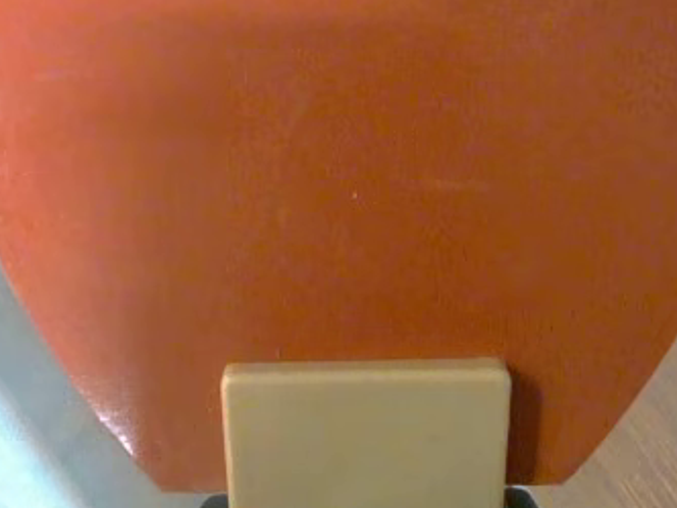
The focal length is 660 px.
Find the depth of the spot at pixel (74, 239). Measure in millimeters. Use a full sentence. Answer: From where the picture was taken, the spot at pixel (74, 239) is about 74 millimetres away.
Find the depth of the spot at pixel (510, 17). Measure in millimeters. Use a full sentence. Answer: From where the picture was taken, the spot at pixel (510, 17) is about 67 millimetres away.
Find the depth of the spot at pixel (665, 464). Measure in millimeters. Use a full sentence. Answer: From where the picture was taken, the spot at pixel (665, 464) is about 341 millimetres away.
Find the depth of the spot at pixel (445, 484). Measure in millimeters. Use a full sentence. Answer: From where the picture was taken, the spot at pixel (445, 484) is about 75 millimetres away.
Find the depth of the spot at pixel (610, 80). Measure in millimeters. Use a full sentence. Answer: From where the picture was taken, the spot at pixel (610, 80) is about 68 millimetres away.
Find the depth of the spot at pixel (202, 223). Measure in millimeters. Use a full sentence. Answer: From where the picture was taken, the spot at pixel (202, 223) is about 73 millimetres away.
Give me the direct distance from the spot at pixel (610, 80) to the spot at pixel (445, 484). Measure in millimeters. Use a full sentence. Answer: The direct distance between the spot at pixel (610, 80) and the spot at pixel (445, 484) works out to 48 millimetres.
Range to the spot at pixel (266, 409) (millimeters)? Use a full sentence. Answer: The spot at pixel (266, 409) is at a depth of 75 millimetres.
